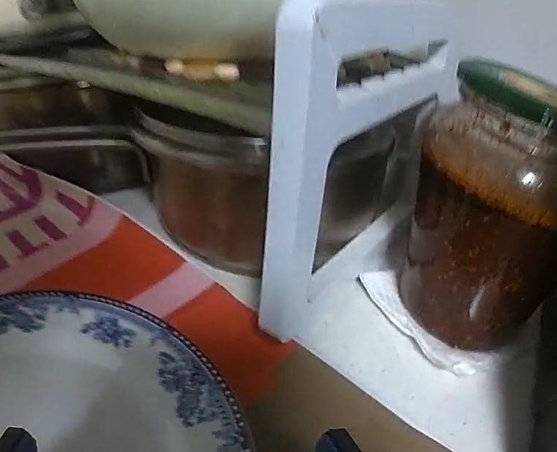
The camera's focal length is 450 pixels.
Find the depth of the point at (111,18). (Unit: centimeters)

about 18.5 centimetres

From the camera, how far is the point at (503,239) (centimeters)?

about 19.2 centimetres

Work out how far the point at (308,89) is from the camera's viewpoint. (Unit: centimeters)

about 14.4 centimetres

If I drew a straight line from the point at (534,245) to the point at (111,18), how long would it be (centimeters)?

about 21.7 centimetres

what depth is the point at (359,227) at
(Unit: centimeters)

about 27.8 centimetres

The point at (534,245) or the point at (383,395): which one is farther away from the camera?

the point at (383,395)

